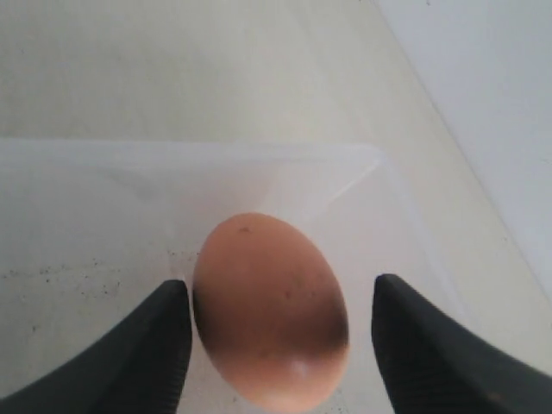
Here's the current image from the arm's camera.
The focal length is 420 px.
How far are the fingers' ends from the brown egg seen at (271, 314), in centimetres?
around 1.5 centimetres

